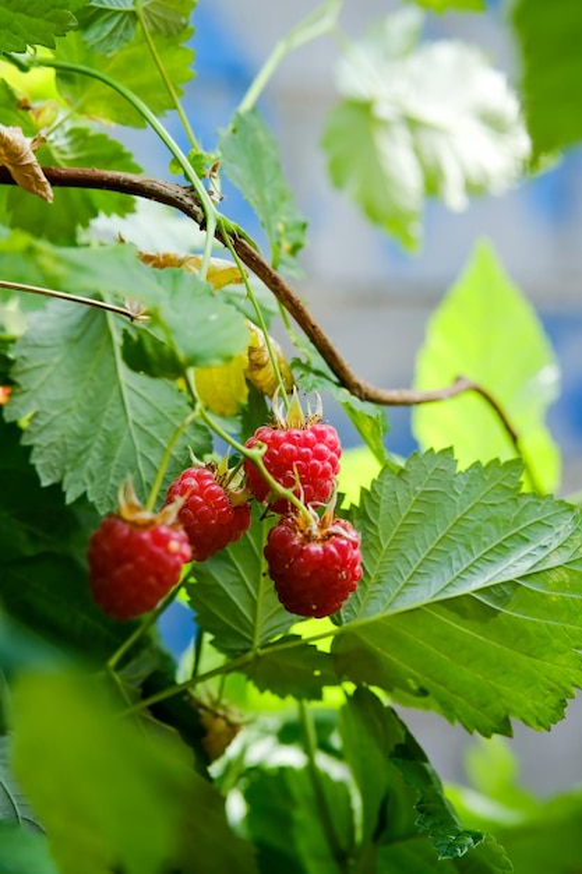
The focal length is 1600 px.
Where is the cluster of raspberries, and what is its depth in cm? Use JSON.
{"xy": [225, 515], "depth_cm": 30.5}
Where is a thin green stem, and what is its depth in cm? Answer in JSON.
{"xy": [161, 136], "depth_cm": 33.3}
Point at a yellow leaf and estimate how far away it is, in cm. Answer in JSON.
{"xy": [193, 267], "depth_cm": 35.1}
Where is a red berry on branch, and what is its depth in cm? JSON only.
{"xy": [136, 560], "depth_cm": 27.2}
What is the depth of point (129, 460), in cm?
37.4
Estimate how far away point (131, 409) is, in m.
0.383
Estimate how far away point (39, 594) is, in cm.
39.4
